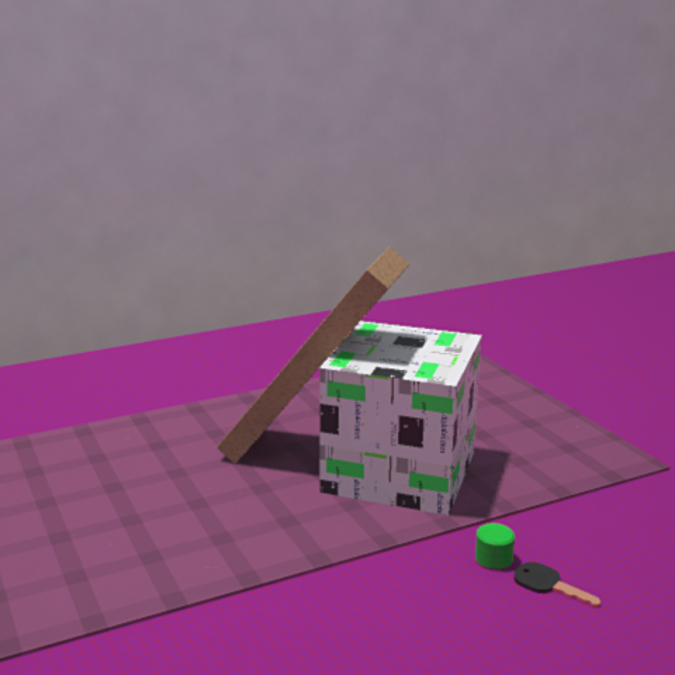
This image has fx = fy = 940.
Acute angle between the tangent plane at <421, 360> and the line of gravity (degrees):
90°
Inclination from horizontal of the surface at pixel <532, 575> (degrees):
2°
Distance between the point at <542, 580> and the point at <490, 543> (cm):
4 centimeters
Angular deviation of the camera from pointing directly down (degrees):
68°
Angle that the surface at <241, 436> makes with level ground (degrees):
90°
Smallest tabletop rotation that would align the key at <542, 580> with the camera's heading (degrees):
51°
